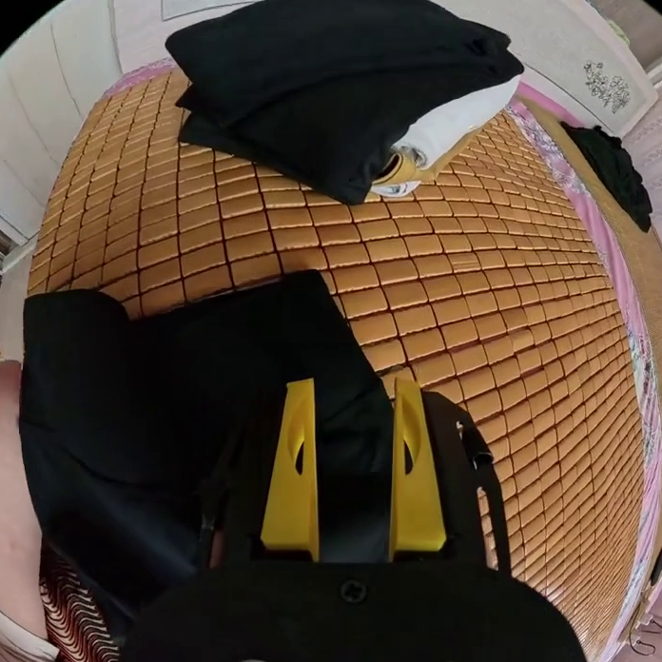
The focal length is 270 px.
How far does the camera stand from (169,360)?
16.7cm

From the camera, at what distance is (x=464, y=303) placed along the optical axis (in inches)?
8.70

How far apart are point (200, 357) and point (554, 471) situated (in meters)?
0.342

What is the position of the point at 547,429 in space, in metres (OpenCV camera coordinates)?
(0.216, 0.089, 0.198)

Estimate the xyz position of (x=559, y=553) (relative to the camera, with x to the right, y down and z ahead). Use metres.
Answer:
(0.267, 0.245, 0.161)

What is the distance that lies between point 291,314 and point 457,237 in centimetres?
18.1

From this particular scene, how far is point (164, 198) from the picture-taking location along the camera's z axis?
216mm

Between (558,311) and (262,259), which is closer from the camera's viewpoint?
(262,259)

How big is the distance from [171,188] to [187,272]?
104 mm

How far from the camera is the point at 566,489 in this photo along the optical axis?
184 mm

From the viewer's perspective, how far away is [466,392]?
19.6 cm

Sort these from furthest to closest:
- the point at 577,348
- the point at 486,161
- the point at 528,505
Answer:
the point at 486,161, the point at 577,348, the point at 528,505

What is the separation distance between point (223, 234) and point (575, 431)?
16.06 inches

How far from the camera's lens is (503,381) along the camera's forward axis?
0.204m

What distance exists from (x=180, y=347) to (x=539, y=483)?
1.110 ft

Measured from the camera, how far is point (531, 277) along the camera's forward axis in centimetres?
25.2

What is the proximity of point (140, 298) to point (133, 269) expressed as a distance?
0.098 feet

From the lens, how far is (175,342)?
17.2cm

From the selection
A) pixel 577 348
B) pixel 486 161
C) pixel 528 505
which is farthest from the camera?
pixel 486 161

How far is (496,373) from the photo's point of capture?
20.6 cm

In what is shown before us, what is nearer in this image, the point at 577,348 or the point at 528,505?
the point at 528,505

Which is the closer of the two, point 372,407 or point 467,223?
point 372,407

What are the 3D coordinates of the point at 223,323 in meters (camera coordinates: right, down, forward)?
(-0.074, -0.007, 0.180)
